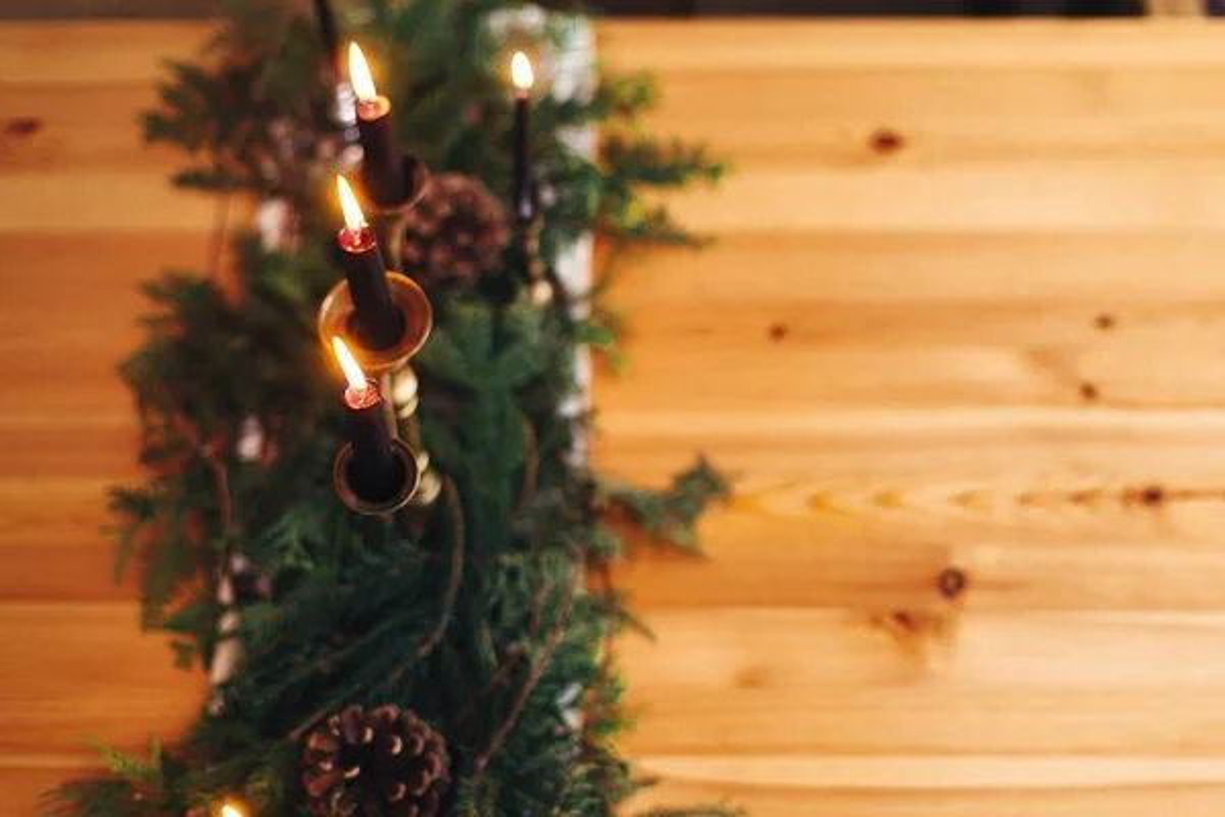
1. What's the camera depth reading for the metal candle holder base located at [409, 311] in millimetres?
898
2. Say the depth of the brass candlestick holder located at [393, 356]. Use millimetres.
878
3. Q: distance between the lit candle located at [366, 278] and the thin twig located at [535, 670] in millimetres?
316
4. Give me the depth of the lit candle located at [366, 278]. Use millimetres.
847
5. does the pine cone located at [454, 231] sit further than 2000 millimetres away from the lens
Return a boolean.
false
